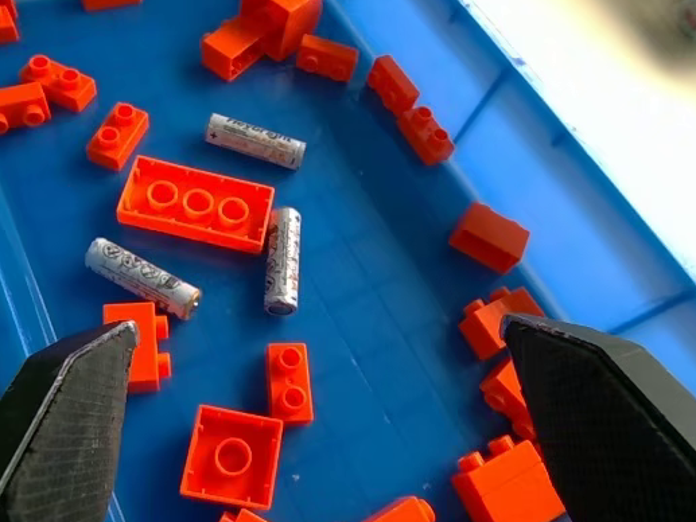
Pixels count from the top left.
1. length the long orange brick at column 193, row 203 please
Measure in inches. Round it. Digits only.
2
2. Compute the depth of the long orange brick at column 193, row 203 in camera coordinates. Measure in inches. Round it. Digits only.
8
